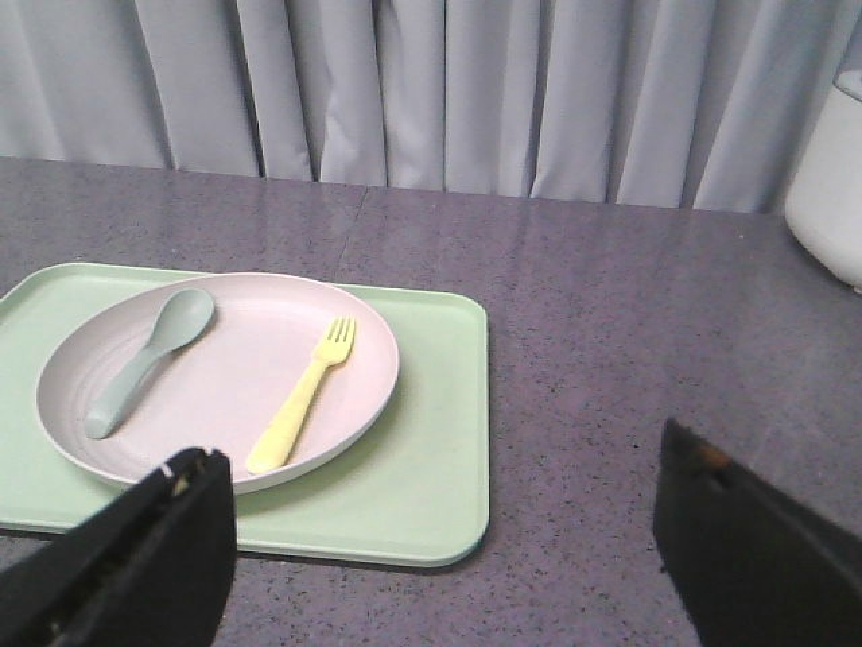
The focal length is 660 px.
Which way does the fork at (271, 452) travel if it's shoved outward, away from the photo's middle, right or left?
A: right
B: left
B: left
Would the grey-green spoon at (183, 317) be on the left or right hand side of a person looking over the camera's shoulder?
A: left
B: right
A: left
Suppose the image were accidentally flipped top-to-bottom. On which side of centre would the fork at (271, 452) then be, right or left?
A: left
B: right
A: left
